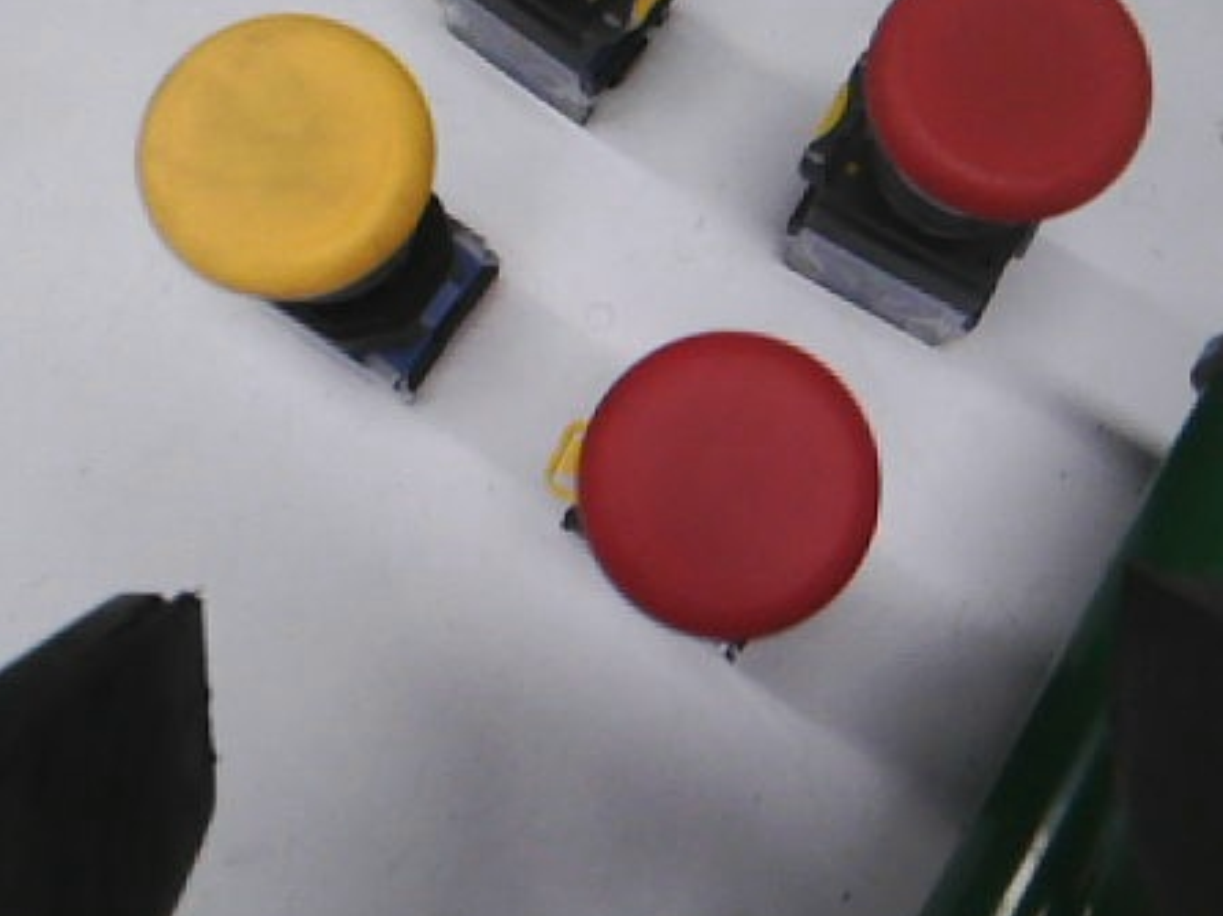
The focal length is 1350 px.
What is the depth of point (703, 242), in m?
0.253
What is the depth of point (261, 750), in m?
0.232
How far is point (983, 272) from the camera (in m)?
0.215
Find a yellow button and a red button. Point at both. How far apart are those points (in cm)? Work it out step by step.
Yellow button: at (286, 149), depth ≈ 17.5 cm
Red button: at (730, 467), depth ≈ 16.9 cm
Offset in the image plane ≈ 7.0 cm
Depth offset = 17.5 − 16.9 = 0.6 cm
Distance = √(offset in the image plane² + depth offset²) = √(7.0² + 0.6²) = 7.0 cm
